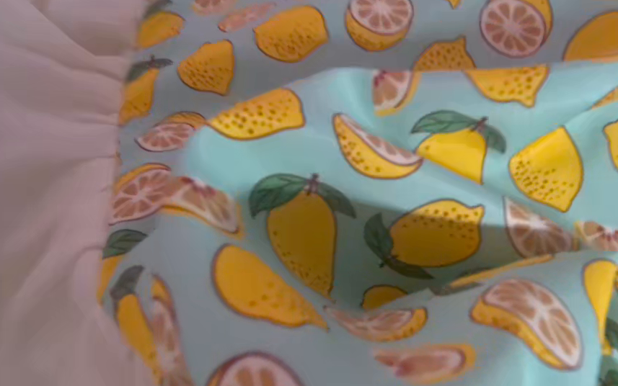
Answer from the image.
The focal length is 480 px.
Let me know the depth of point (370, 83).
11.5 cm
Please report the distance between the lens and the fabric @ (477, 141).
11.3 cm
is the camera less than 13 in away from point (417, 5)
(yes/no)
yes
